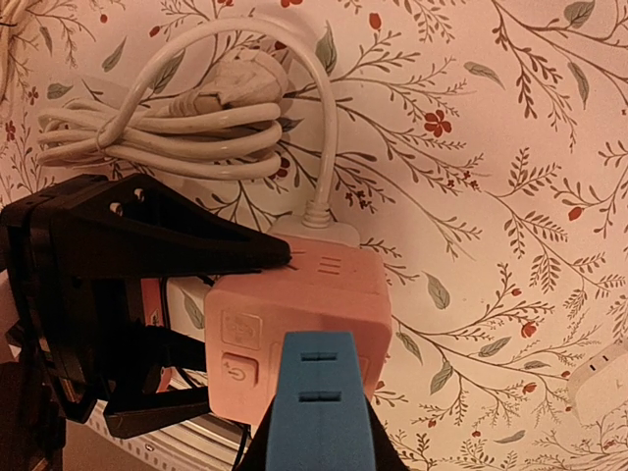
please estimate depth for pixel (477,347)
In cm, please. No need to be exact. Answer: 19 cm.
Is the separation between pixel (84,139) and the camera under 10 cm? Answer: No.
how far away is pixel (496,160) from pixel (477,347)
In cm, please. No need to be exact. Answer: 12 cm.
